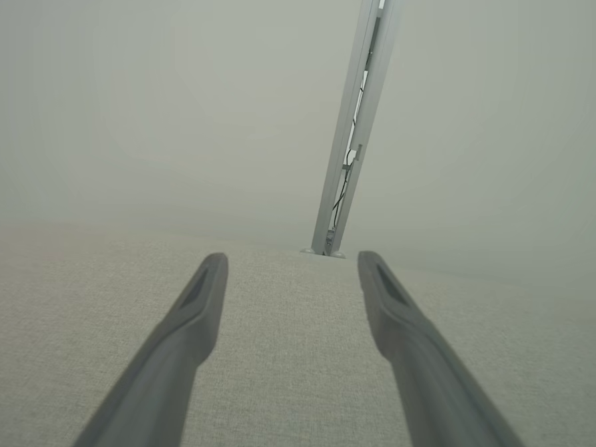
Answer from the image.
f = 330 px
The point at x=112, y=255 appears at a camera distance of 39.5 cm.
Between the point at x=252, y=212 and the point at x=423, y=65, the one that comes first in depth is the point at x=423, y=65.
The point at x=21, y=296 and the point at x=114, y=130 are 47.6 cm apart.
The point at x=180, y=256 is farther from the camera than the point at x=53, y=344 by 15.9 cm.
